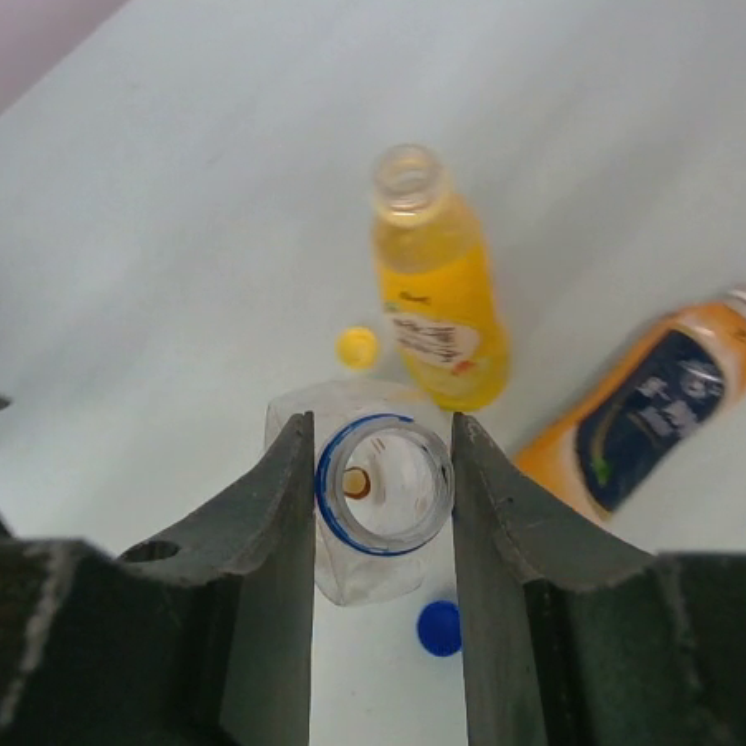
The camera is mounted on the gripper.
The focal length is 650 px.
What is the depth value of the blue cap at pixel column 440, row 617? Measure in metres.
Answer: 0.380 metres.
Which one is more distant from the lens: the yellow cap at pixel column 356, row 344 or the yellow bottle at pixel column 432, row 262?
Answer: The yellow cap.
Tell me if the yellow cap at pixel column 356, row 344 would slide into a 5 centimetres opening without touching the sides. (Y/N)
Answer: Y.
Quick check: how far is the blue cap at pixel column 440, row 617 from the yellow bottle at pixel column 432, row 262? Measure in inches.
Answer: 8.7 inches.
